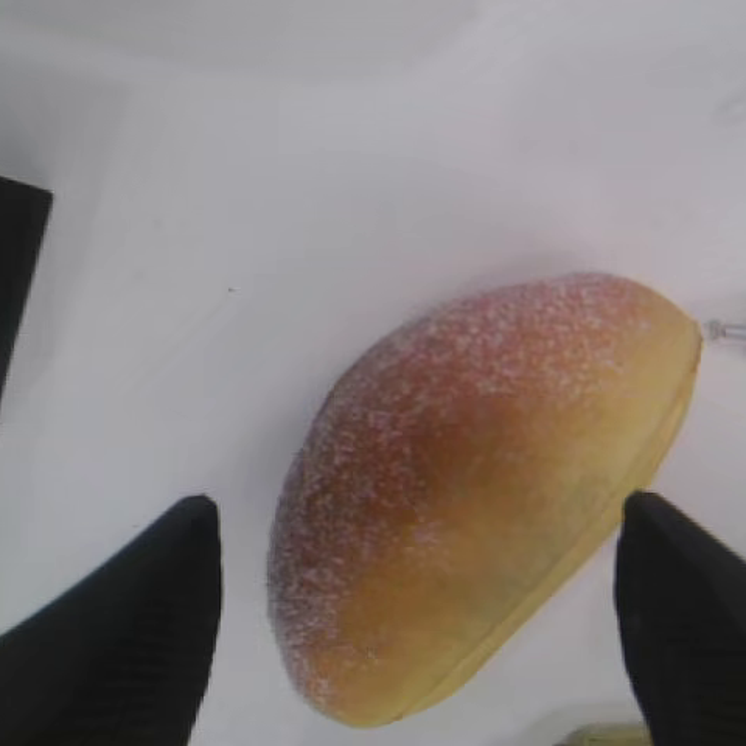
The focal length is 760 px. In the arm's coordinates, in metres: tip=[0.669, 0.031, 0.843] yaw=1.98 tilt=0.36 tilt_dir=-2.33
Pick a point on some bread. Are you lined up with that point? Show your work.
Bread: pixel (470, 462)
Where the gripper would land: (434, 512)
Offset right in the picture ≈ 0.006 m
Offset up in the picture ≈ 0.009 m
Picture right, in the arm's axes = (cos(yaw), sin(yaw)) = (cos(1.98), sin(1.98)) = (-0.398, 0.917)
Picture up, in the arm's axes = (-sin(yaw), cos(yaw)) = (-0.917, -0.398)
Move = offset right × picture right + offset up × picture up = 0.006 × (-0.398, 0.917) + 0.009 × (-0.917, -0.398) = (-0.011, 0.002) m
New position = tip + move = (0.669, 0.031) + (-0.011, 0.002) = (0.658, 0.033) m
Distance to move = √((-0.011)² + 0.002²) = 0.011 m
Lined up (within 0.02 m)? 0.011 < 0.02, so yes
